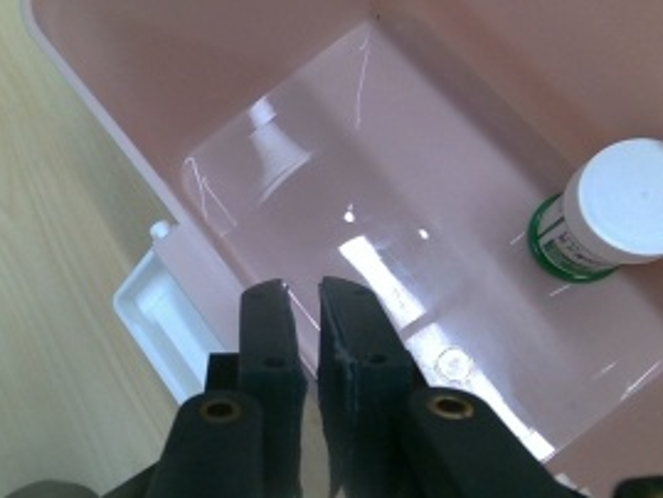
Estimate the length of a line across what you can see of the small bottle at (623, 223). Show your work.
True size ≈ 3.8 cm
Endpoints: (591, 158), (643, 262)
Apparent size = √((643 - 591)² + (262 - 158)²) = 116 px
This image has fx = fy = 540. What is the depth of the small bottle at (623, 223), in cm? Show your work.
Depth = focal length × true size / apparent size = 540 × 3.8 / 116 = 17.7 cm
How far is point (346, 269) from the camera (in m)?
0.242
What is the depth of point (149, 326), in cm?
14.3
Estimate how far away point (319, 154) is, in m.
0.254
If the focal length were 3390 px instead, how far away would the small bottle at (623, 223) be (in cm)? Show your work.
Depth = focal length × true size / apparent size = 3390 × 3.8 / 116 = 111.1 cm
